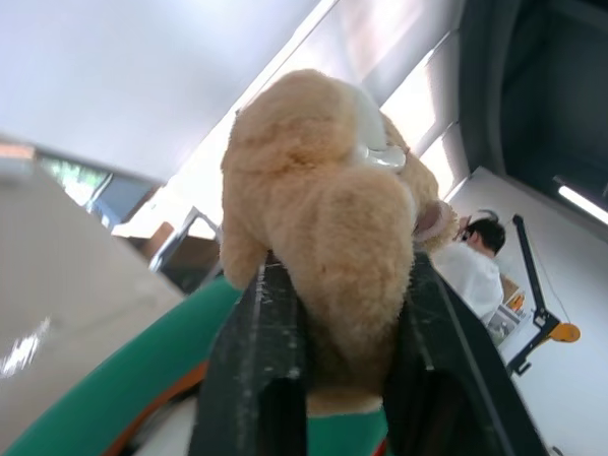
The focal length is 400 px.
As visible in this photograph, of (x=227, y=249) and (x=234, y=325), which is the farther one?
(x=227, y=249)

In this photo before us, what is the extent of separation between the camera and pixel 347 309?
0.064 m

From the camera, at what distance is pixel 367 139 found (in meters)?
0.094

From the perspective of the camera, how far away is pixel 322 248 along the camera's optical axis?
67 mm

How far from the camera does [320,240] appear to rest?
0.068 meters

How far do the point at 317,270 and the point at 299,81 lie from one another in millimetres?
51

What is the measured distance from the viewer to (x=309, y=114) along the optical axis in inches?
3.53

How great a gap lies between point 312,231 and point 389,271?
15 millimetres

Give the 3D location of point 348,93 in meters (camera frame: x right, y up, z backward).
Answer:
(0.010, 0.032, -0.095)

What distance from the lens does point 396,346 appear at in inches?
2.58

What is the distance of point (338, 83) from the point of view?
96 millimetres

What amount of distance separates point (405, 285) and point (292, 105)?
5.0 cm

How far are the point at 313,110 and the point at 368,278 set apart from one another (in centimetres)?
4.5

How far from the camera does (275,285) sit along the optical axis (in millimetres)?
69

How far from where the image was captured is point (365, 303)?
63 mm

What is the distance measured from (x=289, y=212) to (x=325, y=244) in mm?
14

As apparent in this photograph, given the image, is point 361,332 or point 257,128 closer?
point 361,332

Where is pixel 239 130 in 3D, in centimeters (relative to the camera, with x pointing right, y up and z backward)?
(-1.6, 2.4, -10.0)

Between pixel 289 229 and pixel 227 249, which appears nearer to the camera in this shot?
pixel 289 229

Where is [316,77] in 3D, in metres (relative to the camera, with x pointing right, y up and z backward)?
(0.003, 0.036, -0.096)

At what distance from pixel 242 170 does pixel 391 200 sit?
4.0cm
